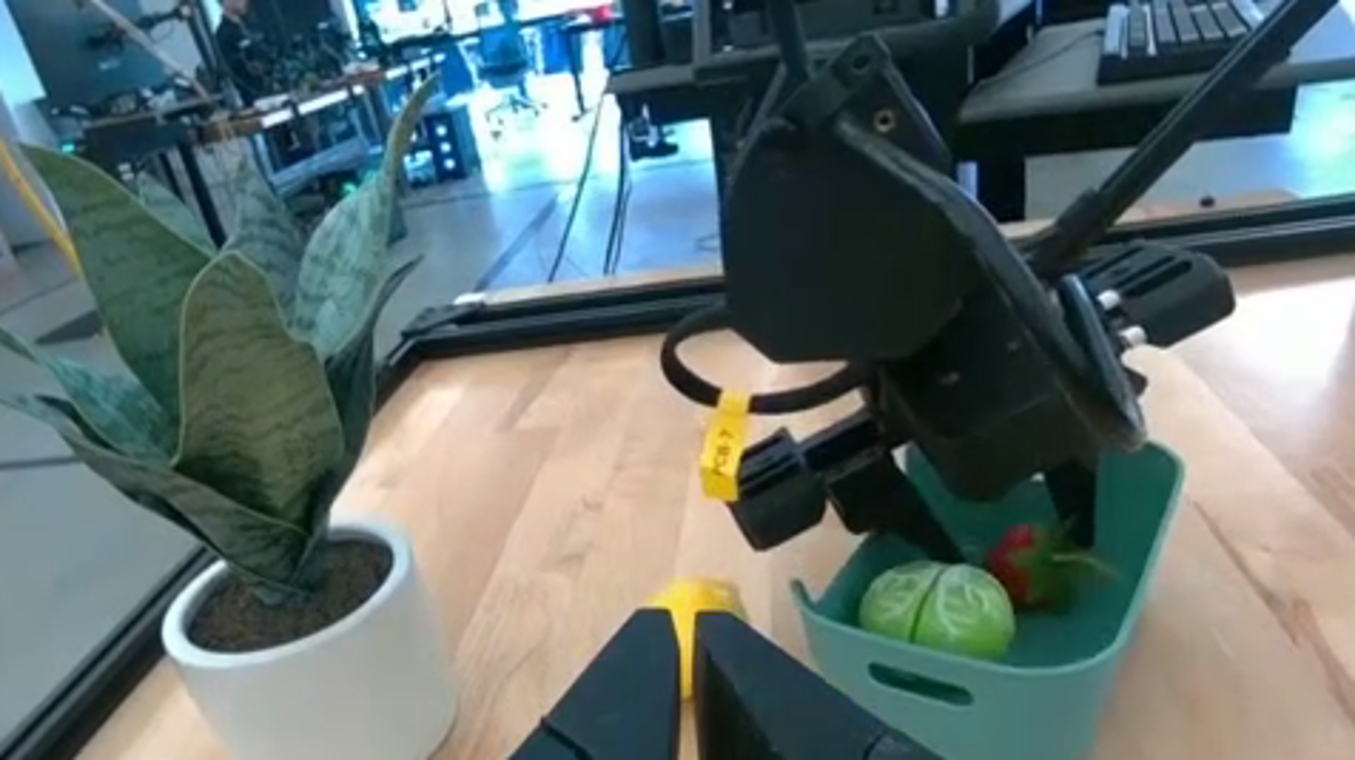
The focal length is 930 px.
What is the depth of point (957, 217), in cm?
22.5
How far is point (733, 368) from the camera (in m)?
0.65
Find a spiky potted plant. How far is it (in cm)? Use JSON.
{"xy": [220, 431], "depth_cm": 28.4}
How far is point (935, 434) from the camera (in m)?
0.28
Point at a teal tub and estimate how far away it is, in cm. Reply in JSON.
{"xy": [1006, 713], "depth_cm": 27.8}
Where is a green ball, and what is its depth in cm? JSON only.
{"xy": [935, 604], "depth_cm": 31.7}
